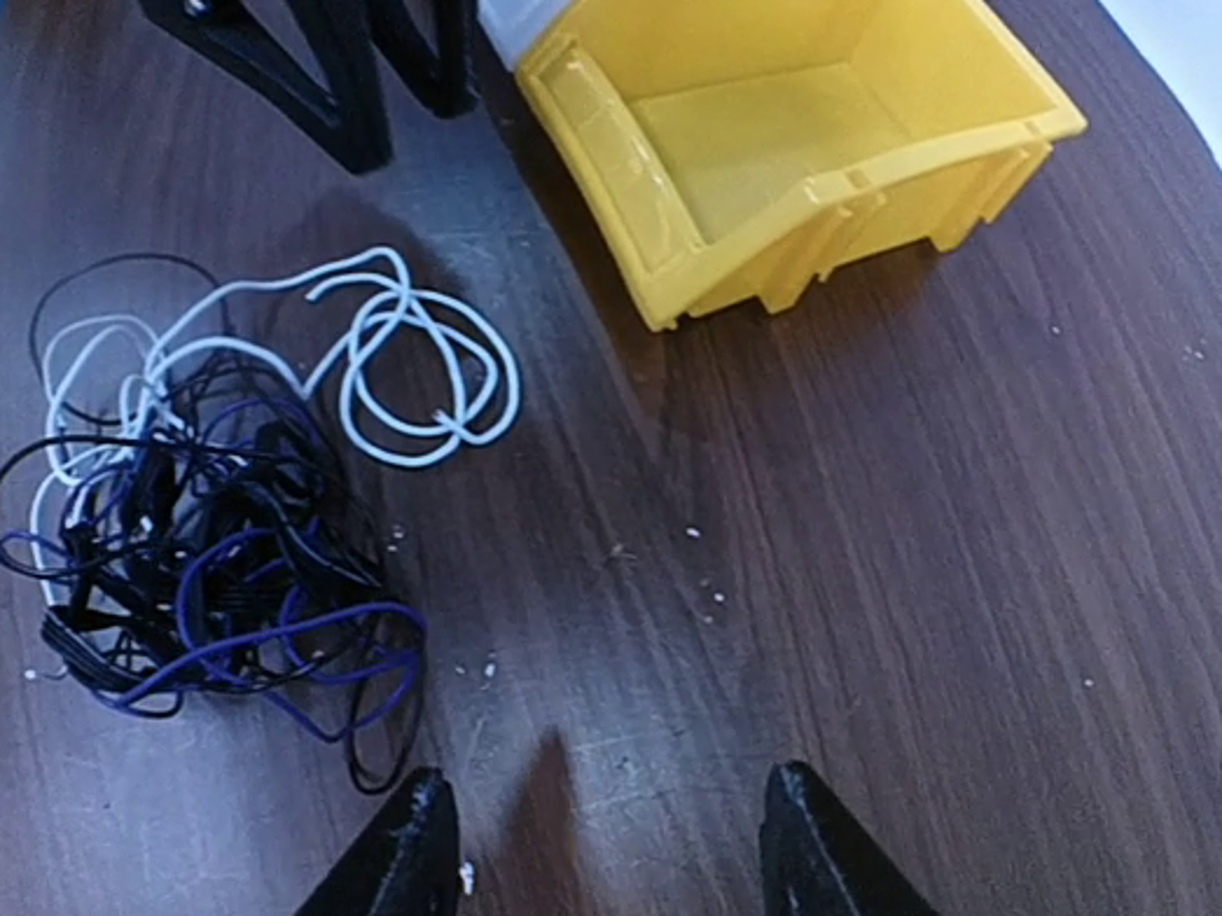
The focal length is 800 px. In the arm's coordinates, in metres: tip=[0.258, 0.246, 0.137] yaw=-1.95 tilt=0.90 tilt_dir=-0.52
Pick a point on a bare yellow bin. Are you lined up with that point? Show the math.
Bare yellow bin: at (769, 108)
Where the gripper would land if lowered vertically: (535, 784)
Gap right in the picture ≈ 0.095 m
Gap up in the picture ≈ 0.259 m
Picture right, in the arm's axes = (cos(yaw), sin(yaw)) = (cos(-1.95), sin(-1.95)) = (-0.370, -0.929)
Picture up, in the arm's axes = (-sin(yaw), cos(yaw)) = (0.929, -0.370)
Move = gap right × picture right + gap up × picture up = 0.095 × (-0.370, -0.929) + 0.259 × (0.929, -0.370) = (0.205, -0.184) m
Target = tip + move = (0.258, 0.246) + (0.205, -0.184) = (0.463, 0.062) m
Distance to move = √(0.205² + (-0.184)²) = 0.275 m
Lined up (within 0.02 m)? 0.275 ≥ 0.02, so no
